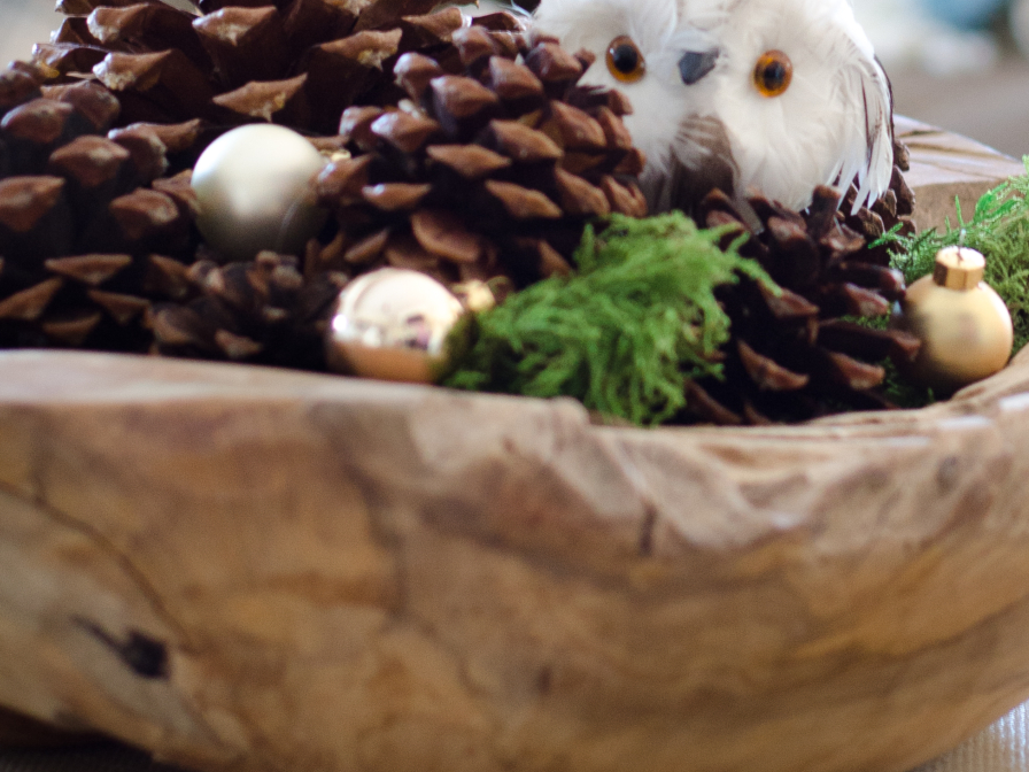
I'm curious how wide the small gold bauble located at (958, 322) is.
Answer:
0.9 inches, roughly.
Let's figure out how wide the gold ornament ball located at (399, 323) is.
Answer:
I'd put it at 1.0 inches.
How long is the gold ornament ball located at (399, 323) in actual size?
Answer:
It comes to about 1.4 inches.
